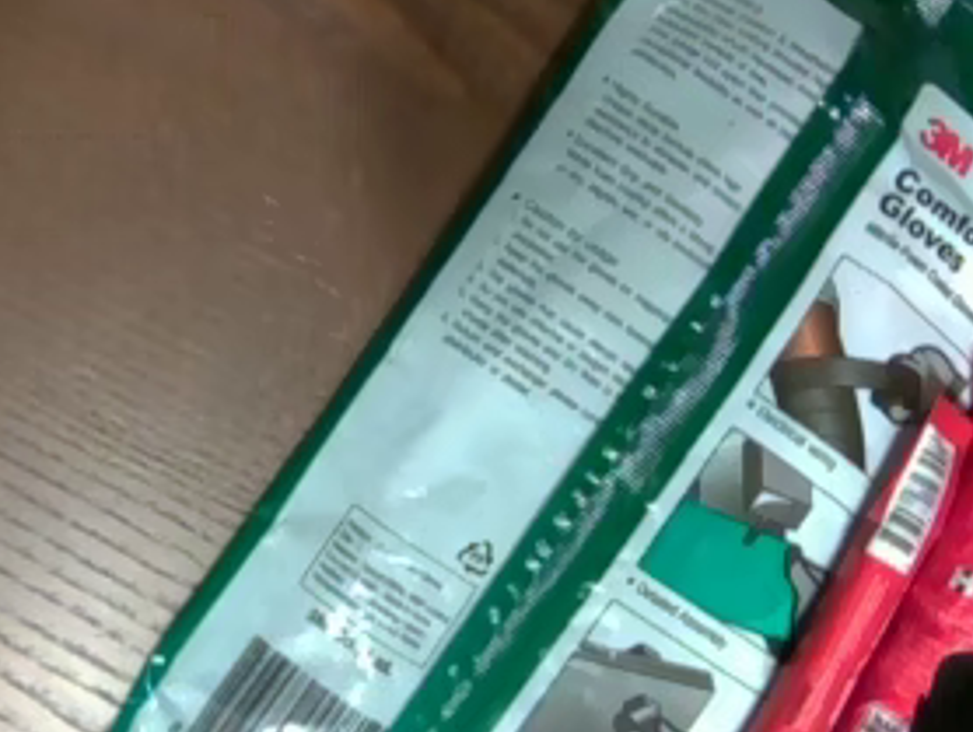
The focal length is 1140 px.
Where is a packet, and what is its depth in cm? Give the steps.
Pixel: (873, 120)
Endpoints: (419, 280), (820, 574)
Apparent size = sqrt((820 - 419)^2 + (574 - 280)^2) = 497 px
Actual size ≈ 11.4 cm
Depth = focal length * actual size / apparent size = 1140 * 11.4 / 497 = 26.1 cm
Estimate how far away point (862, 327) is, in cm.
26.2
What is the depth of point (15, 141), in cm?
26.4
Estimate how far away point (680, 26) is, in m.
0.262
